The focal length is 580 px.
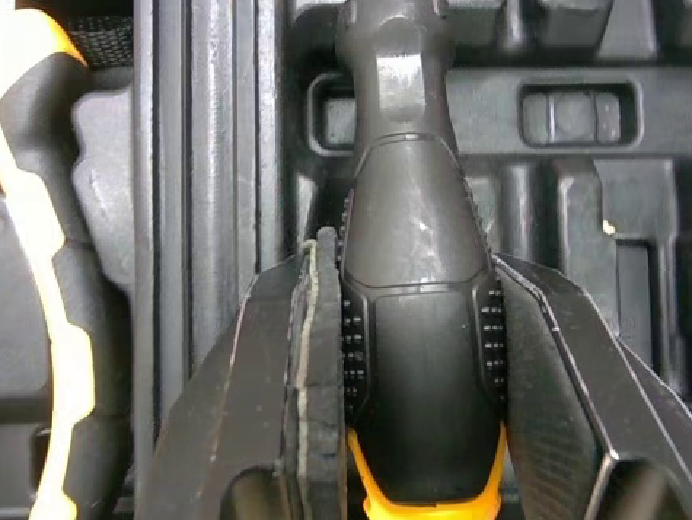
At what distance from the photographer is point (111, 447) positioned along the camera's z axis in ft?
0.349

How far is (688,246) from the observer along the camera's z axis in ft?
0.367

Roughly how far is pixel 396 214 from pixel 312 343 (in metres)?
0.024

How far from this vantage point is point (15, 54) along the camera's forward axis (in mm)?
106

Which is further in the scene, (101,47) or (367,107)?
(101,47)

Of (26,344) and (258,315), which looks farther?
(26,344)

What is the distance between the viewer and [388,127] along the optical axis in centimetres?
8.6

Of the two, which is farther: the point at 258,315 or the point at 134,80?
the point at 134,80

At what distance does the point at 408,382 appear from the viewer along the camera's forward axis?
0.077 m

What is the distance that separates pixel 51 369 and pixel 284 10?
80mm

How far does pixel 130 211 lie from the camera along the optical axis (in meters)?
0.106

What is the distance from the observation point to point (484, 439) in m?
0.078

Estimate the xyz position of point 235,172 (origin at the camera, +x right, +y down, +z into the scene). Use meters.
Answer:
(-0.020, -0.016, 0.104)

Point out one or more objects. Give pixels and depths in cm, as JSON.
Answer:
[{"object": "screwdriver", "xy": [415, 335], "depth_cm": 7.7}]

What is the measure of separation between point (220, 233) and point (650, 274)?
8.8 centimetres

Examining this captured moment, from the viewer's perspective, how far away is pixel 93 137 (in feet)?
0.352

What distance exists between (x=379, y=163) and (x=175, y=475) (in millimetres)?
51

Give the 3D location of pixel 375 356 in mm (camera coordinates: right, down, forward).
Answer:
(4, 13, 78)
